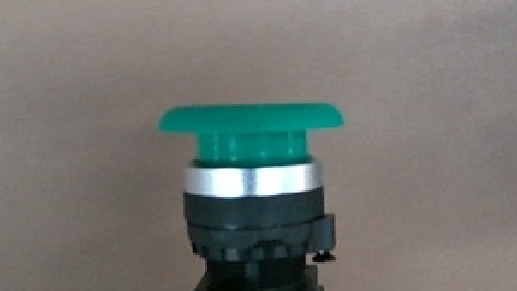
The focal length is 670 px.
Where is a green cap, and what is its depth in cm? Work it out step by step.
Position in the image: (237, 134)
Edges: (251, 104), (252, 166)
Size in the image = √((252 − 251)² + (166 − 104)²) = 62 px
Real size ≈ 1.2 cm
Depth = focal length × real size ÷ size in the image = 670 × 1.2 ÷ 62 = 13.0 cm
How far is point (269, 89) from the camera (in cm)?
23.7
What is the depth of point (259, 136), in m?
0.128
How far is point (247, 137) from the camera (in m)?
0.128
